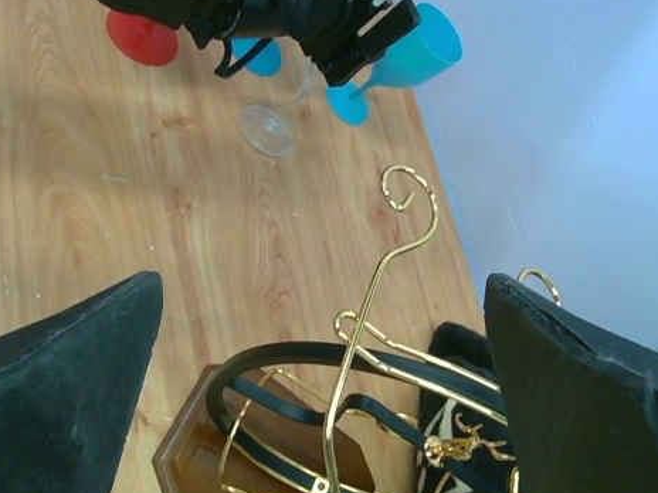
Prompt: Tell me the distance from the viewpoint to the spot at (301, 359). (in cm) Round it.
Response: 32 cm.

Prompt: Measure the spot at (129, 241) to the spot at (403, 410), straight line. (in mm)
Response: 353 mm.

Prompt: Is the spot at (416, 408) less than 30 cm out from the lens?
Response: No.

